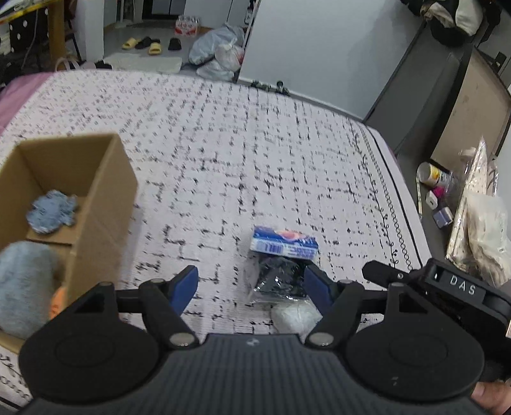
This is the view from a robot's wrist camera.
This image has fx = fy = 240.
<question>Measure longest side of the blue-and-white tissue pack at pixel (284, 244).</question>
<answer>0.072 metres</answer>
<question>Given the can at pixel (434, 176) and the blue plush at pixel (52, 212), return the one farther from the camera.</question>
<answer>the can</answer>
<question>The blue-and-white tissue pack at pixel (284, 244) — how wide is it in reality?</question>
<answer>0.028 metres</answer>
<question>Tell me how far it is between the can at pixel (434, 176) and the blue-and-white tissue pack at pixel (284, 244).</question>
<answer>0.575 metres</answer>
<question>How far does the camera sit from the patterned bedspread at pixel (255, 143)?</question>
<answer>0.390 metres</answer>
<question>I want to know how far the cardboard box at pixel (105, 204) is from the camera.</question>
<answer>0.165 metres</answer>
